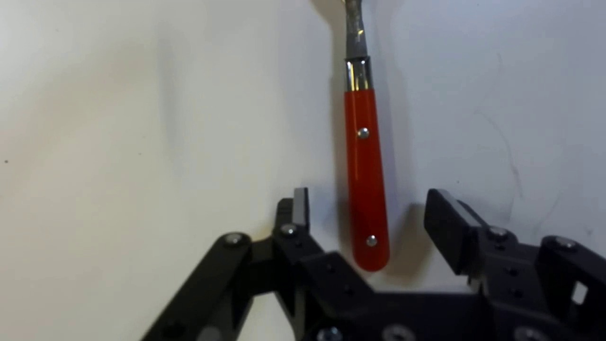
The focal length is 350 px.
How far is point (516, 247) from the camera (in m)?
0.118
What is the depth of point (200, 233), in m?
0.185
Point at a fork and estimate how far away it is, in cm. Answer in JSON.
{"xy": [363, 156], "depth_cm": 16.0}
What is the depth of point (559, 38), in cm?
15.8
